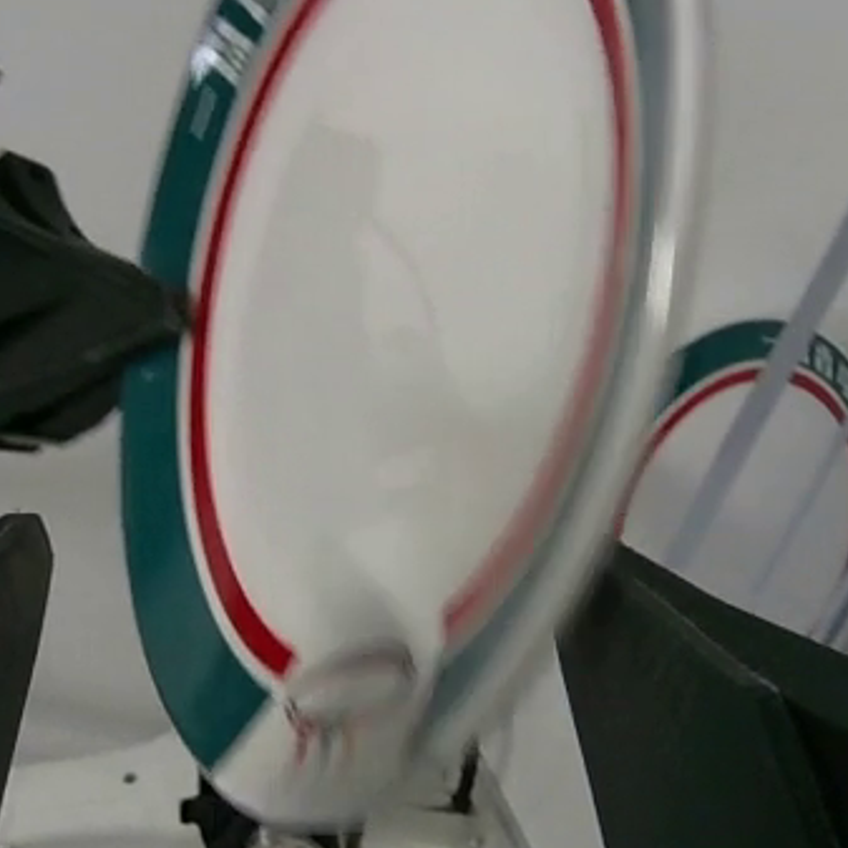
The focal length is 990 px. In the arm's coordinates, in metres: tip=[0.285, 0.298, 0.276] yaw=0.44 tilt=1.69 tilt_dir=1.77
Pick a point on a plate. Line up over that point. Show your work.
Plate: at (424, 202)
Where the gripper would land: (412, 591)
Offset right in the image ≈ 0.038 m
Offset up in the image ≈ 0.058 m
Image right, in the arm's axes = (cos(yaw), sin(yaw)) = (cos(0.44), sin(0.44)) = (0.905, 0.426)
Image up, in the arm's axes = (-sin(yaw), cos(yaw)) = (-0.426, 0.905)
Move = offset right × image right + offset up × image up = 0.038 × (0.905, 0.426) + 0.058 × (-0.426, 0.905) = (0.010, 0.069) m
Target = tip + move = (0.285, 0.298) + (0.010, 0.069) = (0.295, 0.367) m
Length of the move = √(0.010² + 0.069²) = 0.070 m
Lined up already (within 0.02 m)? 0.070 ≥ 0.02, so no
